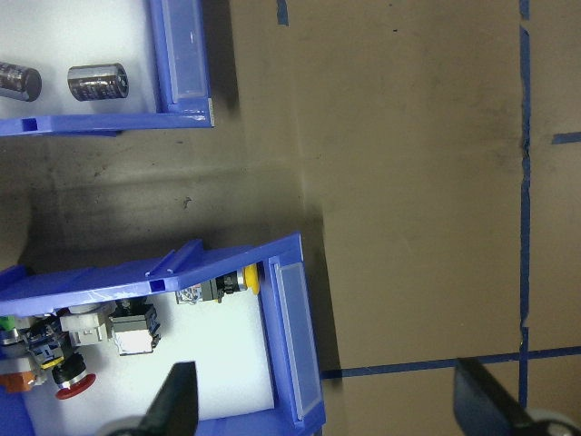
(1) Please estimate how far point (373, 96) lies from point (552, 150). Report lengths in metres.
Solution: That's roughly 0.190 metres.
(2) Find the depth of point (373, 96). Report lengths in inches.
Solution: The camera is 16.1 inches from point (373, 96).
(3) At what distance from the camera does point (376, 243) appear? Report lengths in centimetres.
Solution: It's about 43.6 centimetres away.
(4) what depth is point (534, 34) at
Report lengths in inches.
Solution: That's 15.8 inches.
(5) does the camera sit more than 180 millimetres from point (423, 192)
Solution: yes
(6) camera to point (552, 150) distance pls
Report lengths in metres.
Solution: About 0.421 metres from the camera.
